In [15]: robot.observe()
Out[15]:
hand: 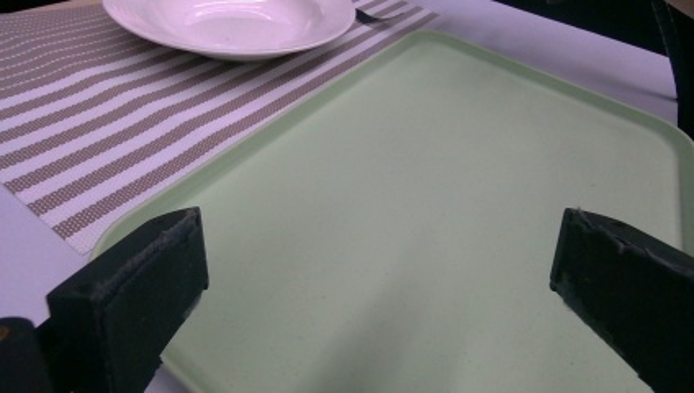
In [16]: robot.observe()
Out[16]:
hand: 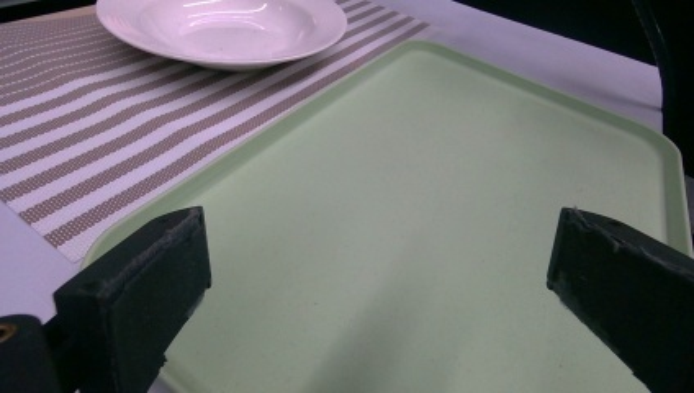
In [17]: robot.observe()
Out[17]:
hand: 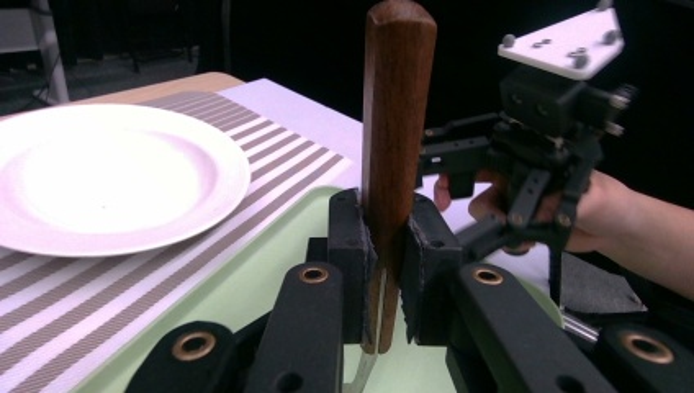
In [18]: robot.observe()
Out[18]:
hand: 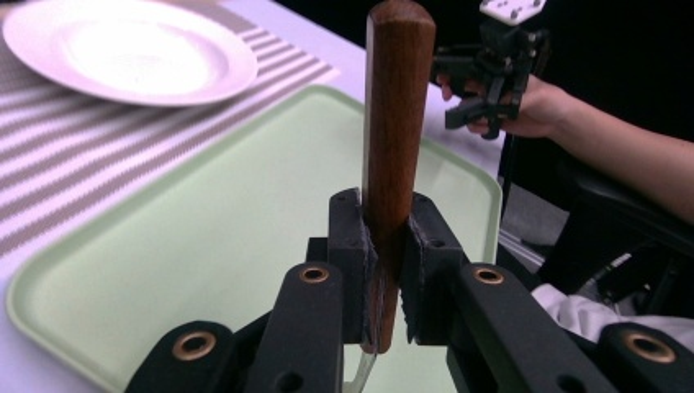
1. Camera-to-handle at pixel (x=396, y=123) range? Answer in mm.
The camera is 76 millimeters from the handle at pixel (x=396, y=123).
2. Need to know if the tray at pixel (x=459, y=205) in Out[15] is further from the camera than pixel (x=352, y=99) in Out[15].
no
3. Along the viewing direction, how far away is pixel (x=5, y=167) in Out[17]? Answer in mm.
It's roughly 272 millimeters from the lens.
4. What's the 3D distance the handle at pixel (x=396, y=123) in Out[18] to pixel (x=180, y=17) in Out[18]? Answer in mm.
About 444 millimeters apart.
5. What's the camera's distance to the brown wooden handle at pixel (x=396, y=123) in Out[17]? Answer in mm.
I'd estimate 77 millimeters.
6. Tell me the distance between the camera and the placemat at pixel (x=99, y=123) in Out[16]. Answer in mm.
I'd estimate 243 millimeters.
